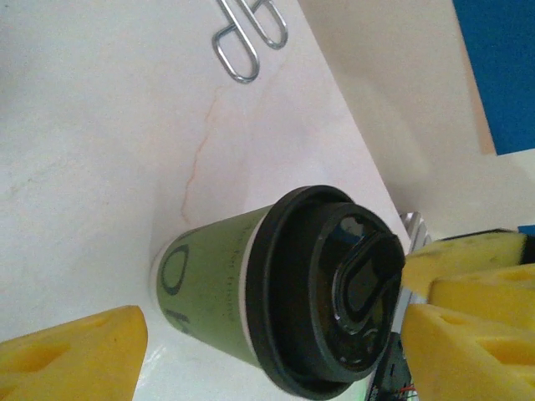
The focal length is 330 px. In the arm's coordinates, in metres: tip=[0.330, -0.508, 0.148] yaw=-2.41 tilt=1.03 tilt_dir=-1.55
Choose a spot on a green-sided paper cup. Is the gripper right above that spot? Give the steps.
Green-sided paper cup: at (287, 284)
Going straight down, the gripper lands at: (105, 306)
Gap right in the image ≈ 0.020 m
Gap up in the image ≈ 0.010 m
Image right, in the arm's axes = (cos(yaw), sin(yaw)) = (cos(-2.41), sin(-2.41)) = (-0.744, -0.668)
Image up, in the arm's axes = (-sin(yaw), cos(yaw)) = (0.668, -0.744)
Move = gap right * image right + gap up * image up = 0.020 * (-0.744, -0.668) + 0.010 * (0.668, -0.744) = (-0.008, -0.021) m
Target = tip + move = (0.330, -0.508) + (-0.008, -0.021) = (0.322, -0.529) m
Distance to move = sqrt((-0.008)^2 + (-0.021)^2) = 0.022 m
Lined up (within 0.02 m)? 0.022 >= 0.02, so no
